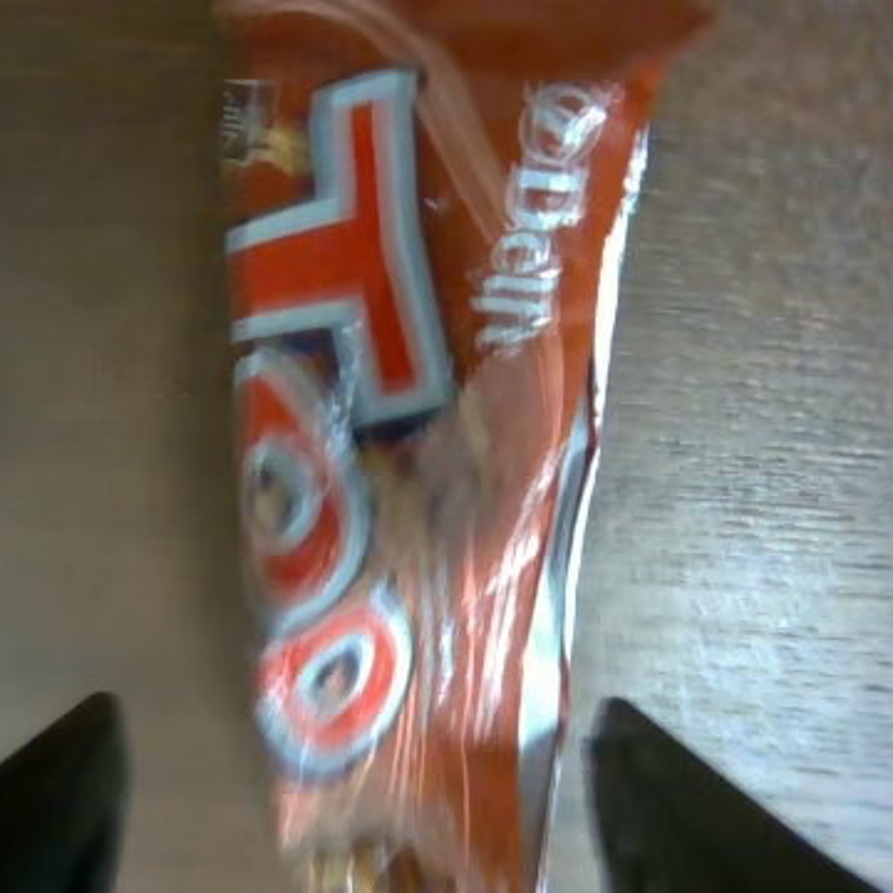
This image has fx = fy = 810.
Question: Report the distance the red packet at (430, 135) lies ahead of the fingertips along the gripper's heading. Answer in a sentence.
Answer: In the gripper's forward direction, the gap from the tips to the red packet at (430, 135) measures 18 millimeters.

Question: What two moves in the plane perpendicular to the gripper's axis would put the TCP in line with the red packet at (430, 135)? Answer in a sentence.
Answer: In gripper coordinates, pointing the fingers straight at the red packet at (430, 135) calls for a shift of 8 millimeters right and 65 millimeters up.

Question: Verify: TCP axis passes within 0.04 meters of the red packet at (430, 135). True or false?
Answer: false

